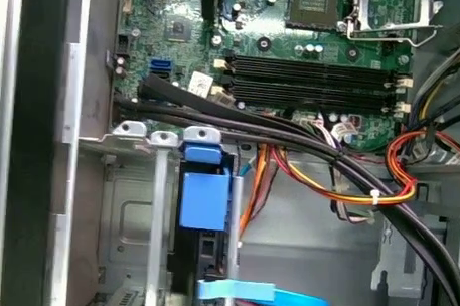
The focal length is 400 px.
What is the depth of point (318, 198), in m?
0.35
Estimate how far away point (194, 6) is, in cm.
32.6
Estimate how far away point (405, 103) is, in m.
0.32
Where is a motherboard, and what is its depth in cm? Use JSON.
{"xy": [296, 12], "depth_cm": 32.6}
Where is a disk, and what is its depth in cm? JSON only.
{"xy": [202, 205], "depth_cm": 18.8}
